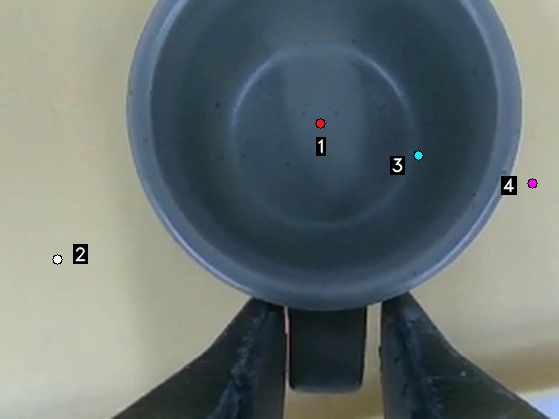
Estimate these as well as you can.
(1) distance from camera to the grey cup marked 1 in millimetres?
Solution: Around 151 mm
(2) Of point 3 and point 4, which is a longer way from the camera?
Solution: Point 4
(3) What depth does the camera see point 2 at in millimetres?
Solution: Around 182 mm
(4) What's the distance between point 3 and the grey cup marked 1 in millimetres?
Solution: Around 20 mm
